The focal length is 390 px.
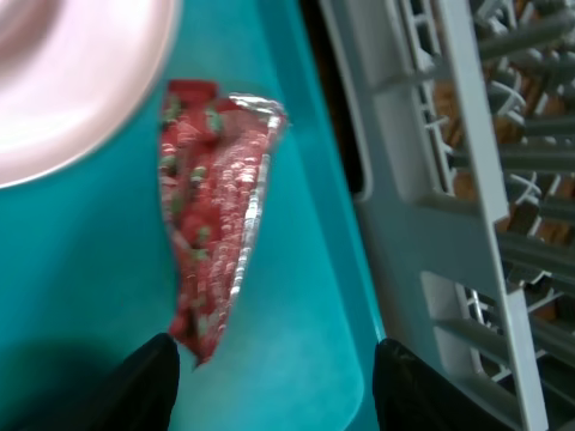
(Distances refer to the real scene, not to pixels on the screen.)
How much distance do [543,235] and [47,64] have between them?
0.970ft

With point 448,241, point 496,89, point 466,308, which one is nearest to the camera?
point 448,241

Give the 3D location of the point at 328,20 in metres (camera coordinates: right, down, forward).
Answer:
(0.018, -0.085, 0.170)

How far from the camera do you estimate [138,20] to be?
0.17 m

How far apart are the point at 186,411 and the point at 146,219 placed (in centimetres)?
11.2

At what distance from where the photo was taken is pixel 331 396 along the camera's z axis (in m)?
0.24

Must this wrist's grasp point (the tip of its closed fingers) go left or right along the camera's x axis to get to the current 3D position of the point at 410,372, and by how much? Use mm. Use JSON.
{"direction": "right", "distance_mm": 26}

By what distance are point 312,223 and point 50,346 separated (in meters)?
0.15

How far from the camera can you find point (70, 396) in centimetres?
20.0

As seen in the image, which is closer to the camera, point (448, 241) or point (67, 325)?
point (448, 241)

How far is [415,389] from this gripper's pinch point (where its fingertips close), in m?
0.04

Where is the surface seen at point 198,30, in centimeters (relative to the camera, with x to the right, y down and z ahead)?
(-4.4, -9.0, 18.8)

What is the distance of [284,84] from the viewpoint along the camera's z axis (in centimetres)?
20.1

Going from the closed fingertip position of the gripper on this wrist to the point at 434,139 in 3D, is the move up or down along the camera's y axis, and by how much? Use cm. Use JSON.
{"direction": "up", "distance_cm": 6.6}

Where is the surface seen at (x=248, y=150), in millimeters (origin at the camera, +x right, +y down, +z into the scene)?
(-18, -29, 175)

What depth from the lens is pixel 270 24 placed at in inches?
7.62

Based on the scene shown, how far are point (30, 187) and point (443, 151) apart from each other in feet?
0.62

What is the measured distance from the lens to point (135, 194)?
0.634 ft

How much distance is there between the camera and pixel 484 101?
0.13 metres

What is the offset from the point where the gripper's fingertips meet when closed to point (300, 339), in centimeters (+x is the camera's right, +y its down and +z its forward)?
(1.1, 4.0, 13.6)

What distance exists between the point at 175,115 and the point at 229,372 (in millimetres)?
144

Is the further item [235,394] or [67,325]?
[235,394]

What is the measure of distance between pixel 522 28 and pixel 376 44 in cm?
6.4

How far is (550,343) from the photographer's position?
0.686ft

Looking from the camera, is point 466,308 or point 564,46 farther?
point 564,46

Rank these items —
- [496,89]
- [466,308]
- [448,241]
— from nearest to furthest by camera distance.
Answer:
1. [448,241]
2. [466,308]
3. [496,89]

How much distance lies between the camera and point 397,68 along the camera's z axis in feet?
0.51
